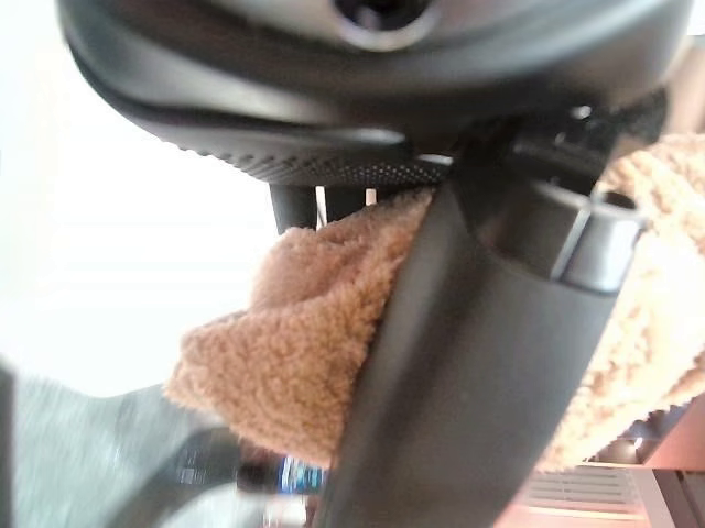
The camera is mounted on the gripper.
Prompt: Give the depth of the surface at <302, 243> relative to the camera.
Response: Estimated at 8.3 centimeters.

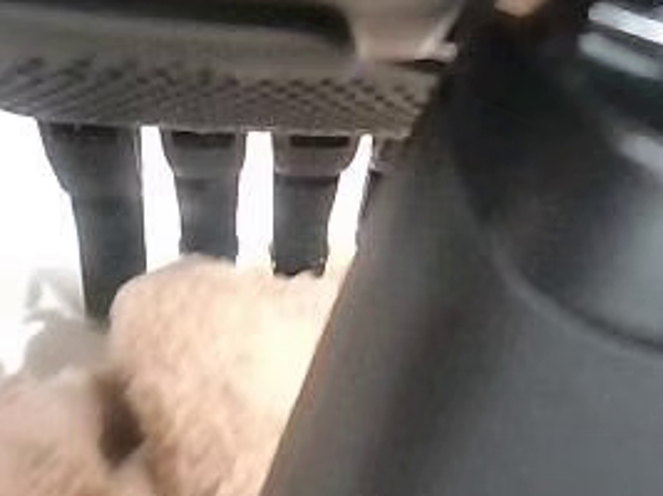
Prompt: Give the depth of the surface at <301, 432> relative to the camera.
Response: Estimated at 6.1 centimeters.

